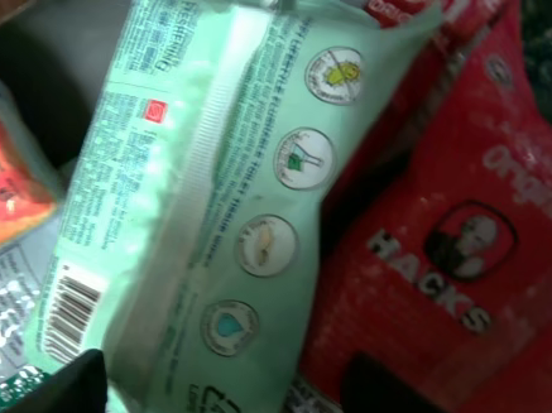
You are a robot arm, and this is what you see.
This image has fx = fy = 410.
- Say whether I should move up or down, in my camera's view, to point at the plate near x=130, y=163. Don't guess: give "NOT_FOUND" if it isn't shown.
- NOT_FOUND
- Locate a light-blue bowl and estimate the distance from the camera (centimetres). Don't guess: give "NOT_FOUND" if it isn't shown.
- NOT_FOUND
